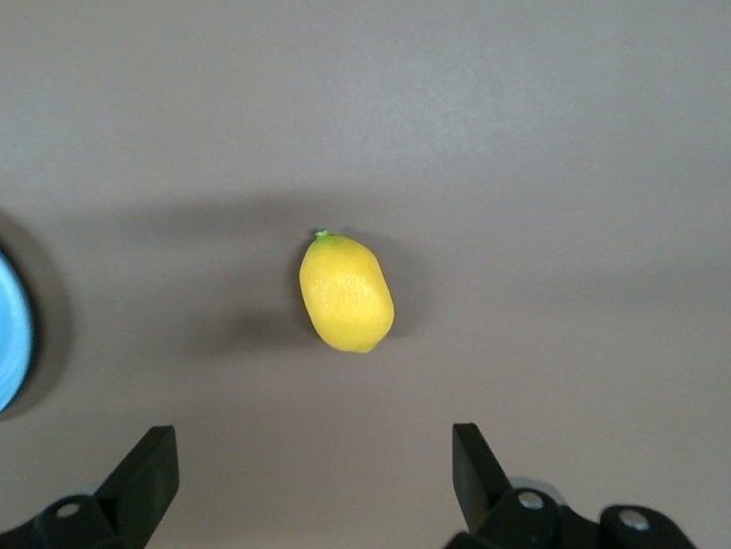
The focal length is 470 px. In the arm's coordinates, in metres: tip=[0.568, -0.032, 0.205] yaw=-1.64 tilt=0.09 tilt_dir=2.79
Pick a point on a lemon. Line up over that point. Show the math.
Lemon: at (345, 291)
Going straight down, the gripper lands at: (334, 302)
Gap right in the picture ≈ 0.008 m
Gap up in the picture ≈ 0.008 m
Picture right, in the arm's axes = (cos(yaw), sin(yaw)) = (cos(-1.64), sin(-1.64)) = (-0.069, -0.998)
Picture up, in the arm's axes = (-sin(yaw), cos(yaw)) = (0.998, -0.069)
Move = gap right × picture right + gap up × picture up = 0.008 × (-0.069, -0.998) + 0.008 × (0.998, -0.069) = (0.007, -0.009) m
New position = tip + move = (0.568, -0.032) + (0.007, -0.009) = (0.575, -0.041) m
Distance to move = √(0.007² + (-0.009)²) = 0.011 m
Lined up already (within 0.02 m)? 0.011 < 0.02, so yes
